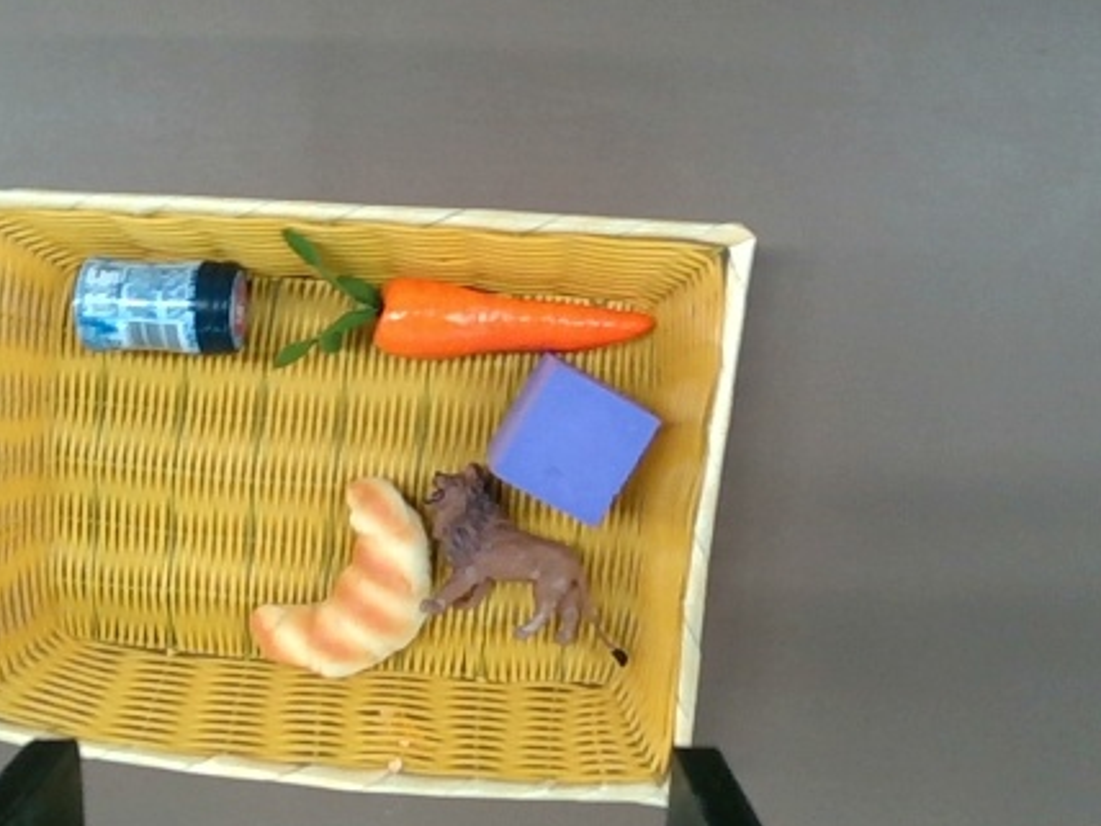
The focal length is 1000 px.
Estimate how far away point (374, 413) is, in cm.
54.9
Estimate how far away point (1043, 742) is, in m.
0.554
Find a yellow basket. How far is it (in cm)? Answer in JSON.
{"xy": [132, 497], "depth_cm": 56.0}
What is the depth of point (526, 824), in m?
0.579
